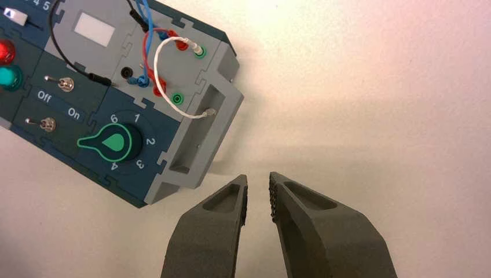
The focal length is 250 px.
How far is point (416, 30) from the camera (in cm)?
31.7
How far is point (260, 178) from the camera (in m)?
0.347
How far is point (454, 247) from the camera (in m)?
0.308
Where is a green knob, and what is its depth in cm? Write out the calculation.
Location: (116, 142)
Edge pixels: (77, 142), (142, 142)
Size in the image = 142 - 77 = 65 px
True size ≈ 7.0 cm
Depth = focal length · true size / size in the image = 250 · 7.0 / 65 = 26.9 cm
